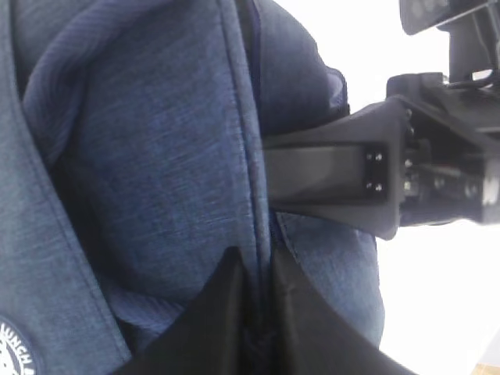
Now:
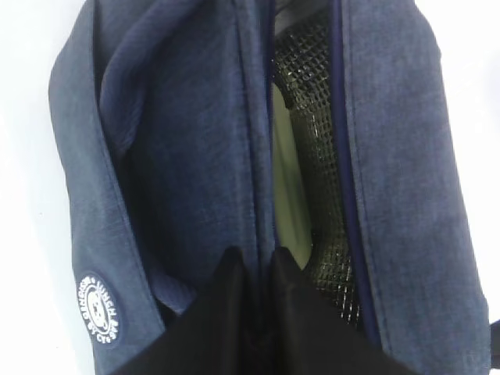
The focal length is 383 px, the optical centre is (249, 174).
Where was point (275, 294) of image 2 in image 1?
on the gripper
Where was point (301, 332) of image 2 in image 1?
on the gripper
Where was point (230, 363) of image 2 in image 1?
on the gripper
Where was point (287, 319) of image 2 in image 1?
on the gripper
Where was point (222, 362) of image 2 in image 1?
on the gripper
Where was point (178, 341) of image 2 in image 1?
on the gripper
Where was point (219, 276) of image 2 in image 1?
on the gripper
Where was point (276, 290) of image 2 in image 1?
on the gripper
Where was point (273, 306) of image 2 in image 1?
on the gripper
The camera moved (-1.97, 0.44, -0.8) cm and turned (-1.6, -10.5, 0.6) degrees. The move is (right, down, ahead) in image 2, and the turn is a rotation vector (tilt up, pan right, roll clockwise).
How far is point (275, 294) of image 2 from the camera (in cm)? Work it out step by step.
Same point in image 1: it moves with the camera, so can't triangulate
Estimated depth ≈ 9.6 cm
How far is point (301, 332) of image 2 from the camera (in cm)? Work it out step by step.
Same point in image 1: it moves with the camera, so can't triangulate
Estimated depth ≈ 7.4 cm
